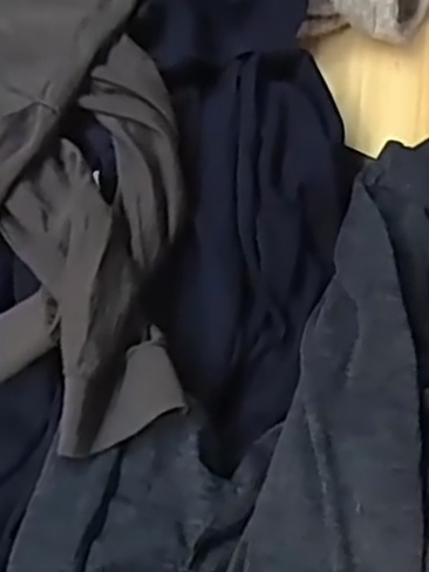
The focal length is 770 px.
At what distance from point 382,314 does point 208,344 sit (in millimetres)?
118

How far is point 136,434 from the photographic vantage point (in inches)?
18.69

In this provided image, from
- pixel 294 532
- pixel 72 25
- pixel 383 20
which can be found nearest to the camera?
pixel 294 532

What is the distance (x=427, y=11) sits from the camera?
68.0 centimetres

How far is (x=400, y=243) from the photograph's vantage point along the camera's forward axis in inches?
21.84

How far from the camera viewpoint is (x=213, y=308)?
52.1 centimetres

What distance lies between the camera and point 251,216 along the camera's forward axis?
1.770ft

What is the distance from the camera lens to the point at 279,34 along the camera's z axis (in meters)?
0.659

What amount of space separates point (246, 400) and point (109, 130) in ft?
0.669

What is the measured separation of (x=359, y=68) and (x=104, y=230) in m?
0.300

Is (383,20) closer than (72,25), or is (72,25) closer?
(72,25)

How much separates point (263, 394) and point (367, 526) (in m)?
0.138

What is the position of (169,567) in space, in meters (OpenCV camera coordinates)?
(-0.025, 0.163, 0.452)

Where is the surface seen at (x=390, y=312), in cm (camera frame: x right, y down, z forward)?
(11.2, 1.7, 48.2)

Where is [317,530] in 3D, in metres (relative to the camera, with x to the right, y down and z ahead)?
(0.056, 0.133, 0.416)

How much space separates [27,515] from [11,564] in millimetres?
27

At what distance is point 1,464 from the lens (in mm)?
478

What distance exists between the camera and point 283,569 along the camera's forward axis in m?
0.414

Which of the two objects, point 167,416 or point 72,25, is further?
point 72,25

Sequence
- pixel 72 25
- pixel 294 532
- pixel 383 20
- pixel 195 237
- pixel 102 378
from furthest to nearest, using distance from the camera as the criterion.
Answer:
pixel 383 20
pixel 72 25
pixel 195 237
pixel 102 378
pixel 294 532

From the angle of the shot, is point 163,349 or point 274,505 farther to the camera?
point 163,349

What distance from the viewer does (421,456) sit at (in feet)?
1.408
